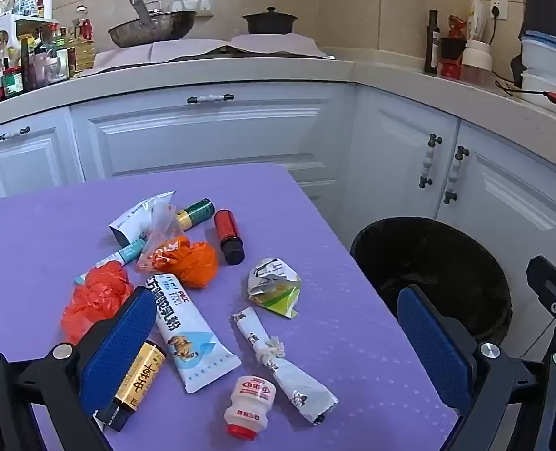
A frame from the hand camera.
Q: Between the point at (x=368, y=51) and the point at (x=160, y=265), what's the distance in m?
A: 0.919 m
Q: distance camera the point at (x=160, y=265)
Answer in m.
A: 0.243 m
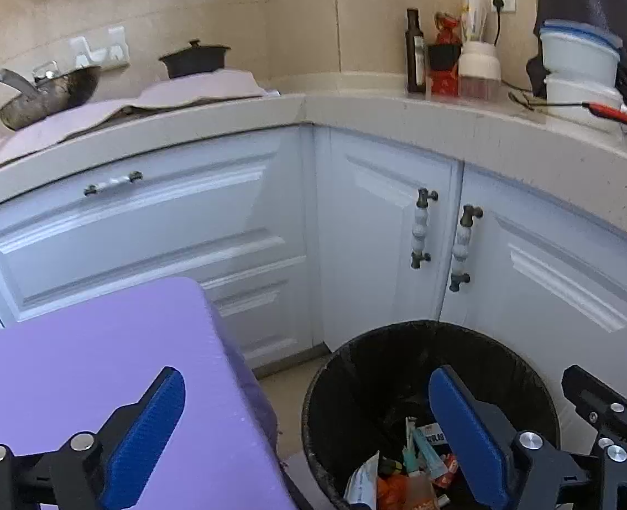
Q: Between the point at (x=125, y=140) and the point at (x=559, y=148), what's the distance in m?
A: 0.623 m
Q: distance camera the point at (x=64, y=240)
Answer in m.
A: 0.544 m
